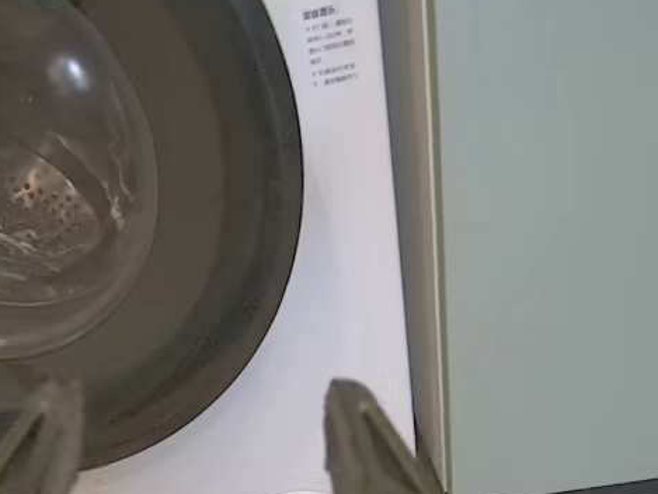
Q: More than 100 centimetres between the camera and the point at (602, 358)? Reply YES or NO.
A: NO
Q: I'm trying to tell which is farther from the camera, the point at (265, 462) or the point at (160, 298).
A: The point at (265, 462) is farther.
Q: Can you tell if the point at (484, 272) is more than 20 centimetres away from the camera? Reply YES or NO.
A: YES
